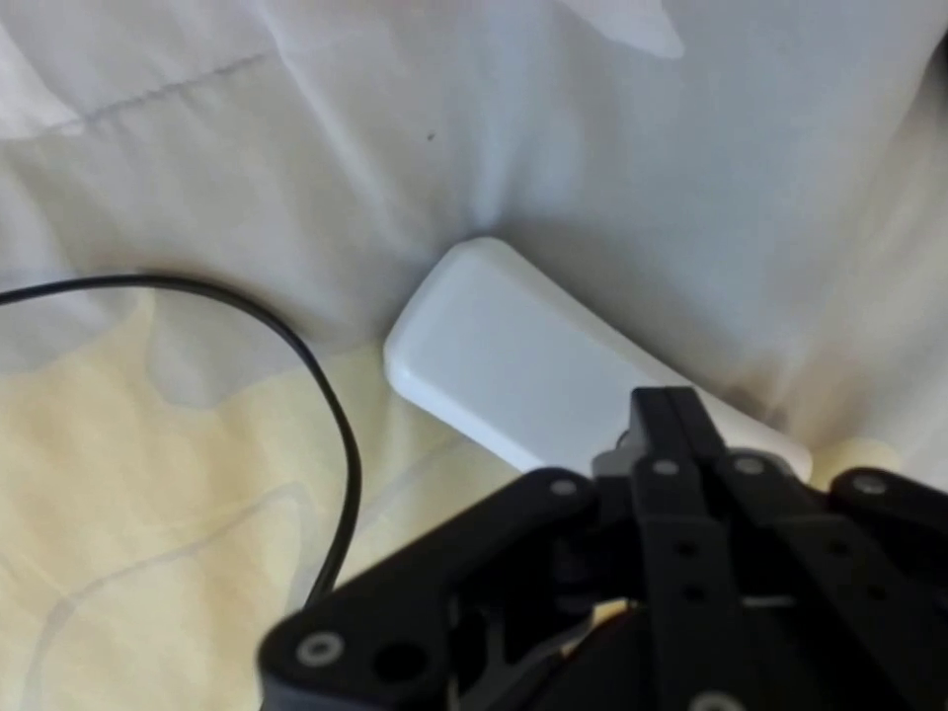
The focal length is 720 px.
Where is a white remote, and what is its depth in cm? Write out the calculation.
Pixel: (518, 368)
Endpoints: (476, 441), (579, 304)
Size in pixels = √((579 - 476)² + (441 - 304)²) = 171 px
Actual size ≈ 4.4 cm
Distance from the camera = focal length × actual size / size in pixels = 720 × 4.4 / 171 = 18.5 cm
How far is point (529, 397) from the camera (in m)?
0.184
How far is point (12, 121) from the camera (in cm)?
15.3
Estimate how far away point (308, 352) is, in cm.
18.7
